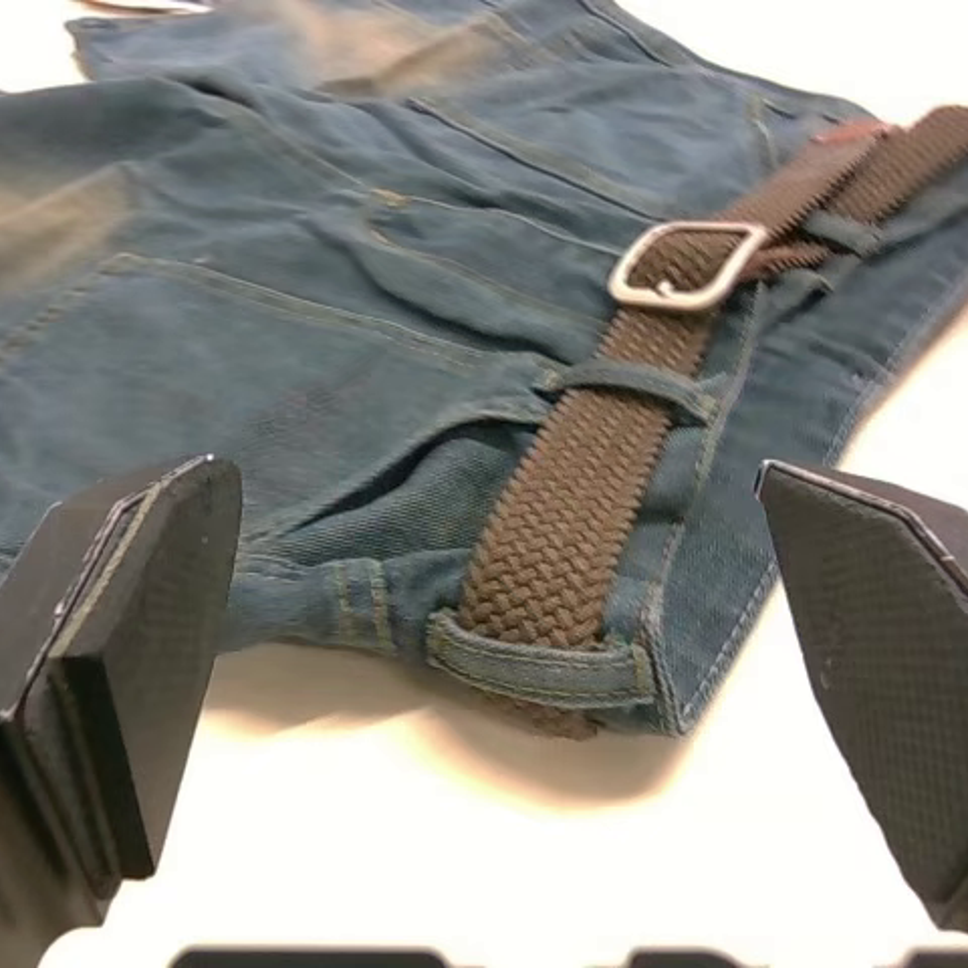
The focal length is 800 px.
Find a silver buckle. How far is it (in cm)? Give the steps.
Position in the image: (662, 297)
Edges: (618, 263), (743, 267)
Apparent size = √((743 − 618)² + (267 − 263)²) = 125 px
True size ≈ 4.3 cm
Depth = focal length × true size ÷ apparent size = 800 × 4.3 ÷ 125 = 27.5 cm
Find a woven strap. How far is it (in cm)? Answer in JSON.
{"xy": [541, 573], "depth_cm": 18.8}
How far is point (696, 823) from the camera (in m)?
0.169
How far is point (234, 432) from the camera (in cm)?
25.7
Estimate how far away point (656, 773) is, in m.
0.178
